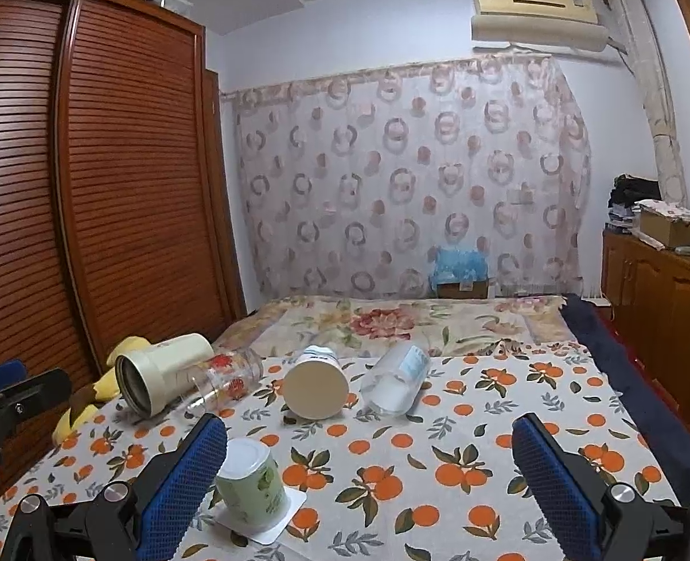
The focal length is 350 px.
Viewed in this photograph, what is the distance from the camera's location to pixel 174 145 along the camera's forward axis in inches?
47.52

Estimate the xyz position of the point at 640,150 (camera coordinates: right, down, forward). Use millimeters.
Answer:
(1884, -930, 1584)

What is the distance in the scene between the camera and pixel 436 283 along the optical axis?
2.053 m

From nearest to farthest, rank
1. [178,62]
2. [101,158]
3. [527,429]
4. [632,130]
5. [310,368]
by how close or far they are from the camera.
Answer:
1. [527,429]
2. [310,368]
3. [101,158]
4. [178,62]
5. [632,130]

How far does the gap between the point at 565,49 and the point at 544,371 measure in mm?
2324

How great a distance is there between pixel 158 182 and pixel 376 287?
155.3 cm

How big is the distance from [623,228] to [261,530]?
2261mm

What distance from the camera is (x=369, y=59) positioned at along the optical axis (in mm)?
1992

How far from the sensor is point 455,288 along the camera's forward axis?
1.968 meters

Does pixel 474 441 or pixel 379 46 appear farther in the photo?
pixel 379 46

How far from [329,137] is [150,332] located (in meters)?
1.655

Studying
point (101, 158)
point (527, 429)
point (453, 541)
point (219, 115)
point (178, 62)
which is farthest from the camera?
point (219, 115)

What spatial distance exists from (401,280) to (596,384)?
1955mm

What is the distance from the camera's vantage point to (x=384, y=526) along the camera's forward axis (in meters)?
0.213

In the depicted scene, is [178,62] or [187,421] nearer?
[187,421]

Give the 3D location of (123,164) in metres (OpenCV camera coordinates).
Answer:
(-0.732, -0.402, 0.960)

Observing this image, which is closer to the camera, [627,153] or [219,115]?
[627,153]

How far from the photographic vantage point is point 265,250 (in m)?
2.480

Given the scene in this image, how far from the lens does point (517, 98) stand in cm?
178.3

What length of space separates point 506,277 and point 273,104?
1929mm

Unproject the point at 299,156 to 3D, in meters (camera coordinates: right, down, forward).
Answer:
(-0.312, -0.833, 2.255)

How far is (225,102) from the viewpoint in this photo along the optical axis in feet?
7.484

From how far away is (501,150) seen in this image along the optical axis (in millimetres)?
1906
